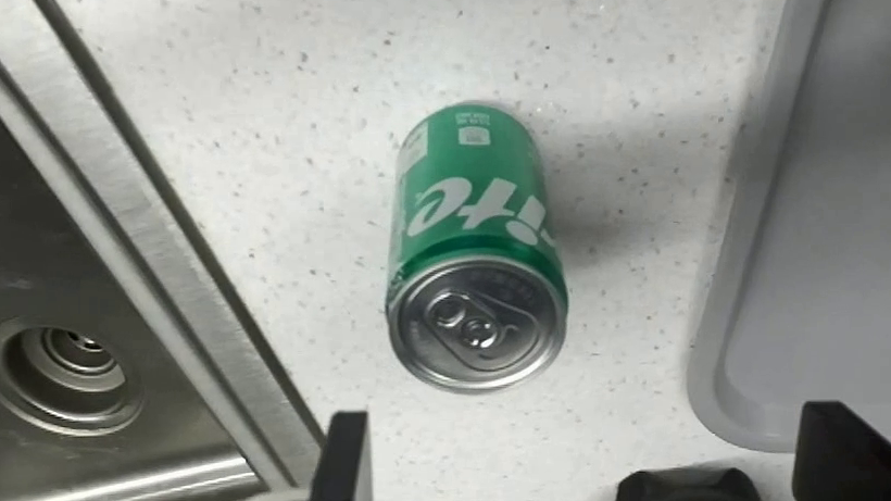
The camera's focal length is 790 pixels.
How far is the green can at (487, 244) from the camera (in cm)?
23.7
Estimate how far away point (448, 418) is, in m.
0.413
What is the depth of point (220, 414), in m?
0.413
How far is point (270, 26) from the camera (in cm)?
28.3
